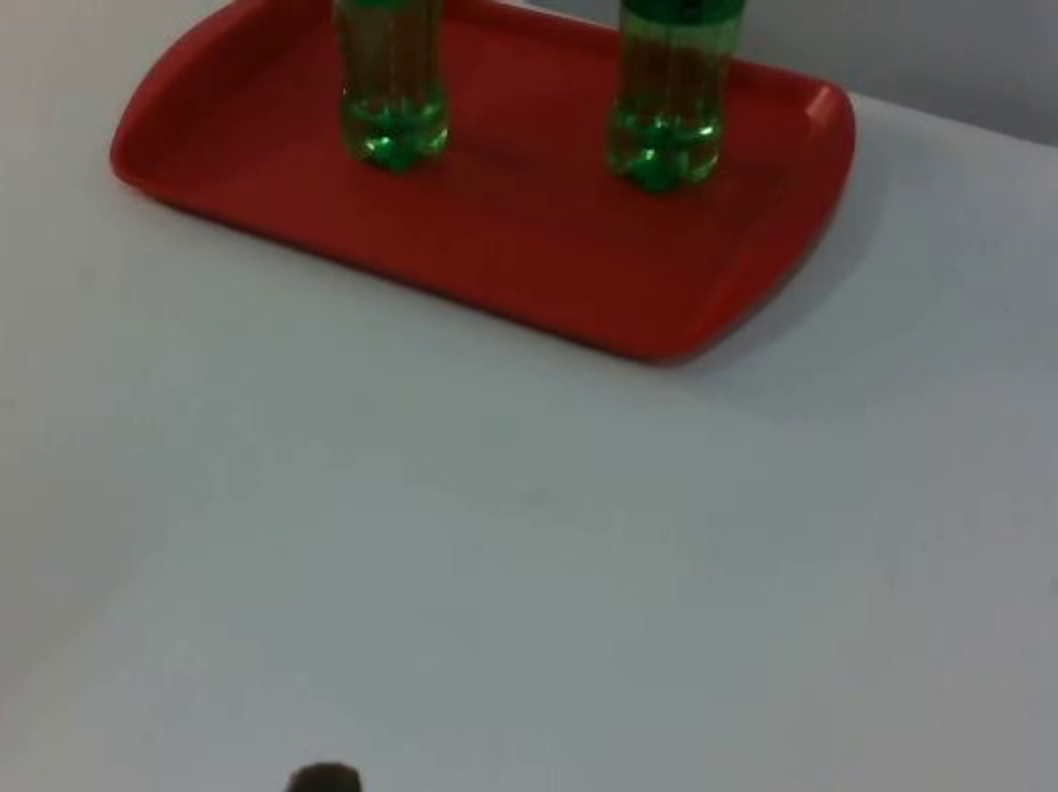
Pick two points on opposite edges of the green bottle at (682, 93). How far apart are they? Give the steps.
Actual size: about 5.1 cm
Edges: (620, 87), (721, 98)
Apparent size = sqrt((721 - 620)^2 + (98 - 87)^2) = 102 px
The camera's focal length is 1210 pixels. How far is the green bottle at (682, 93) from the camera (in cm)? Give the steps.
Depth = focal length * actual size / apparent size = 1210 * 5.1 / 102 = 60.5 cm
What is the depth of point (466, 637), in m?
0.47
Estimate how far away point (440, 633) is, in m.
0.47
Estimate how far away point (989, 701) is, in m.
0.44
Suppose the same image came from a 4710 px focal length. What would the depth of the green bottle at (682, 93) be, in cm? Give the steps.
Depth = focal length * actual size / apparent size = 4710 * 5.1 / 102 = 235.5 cm
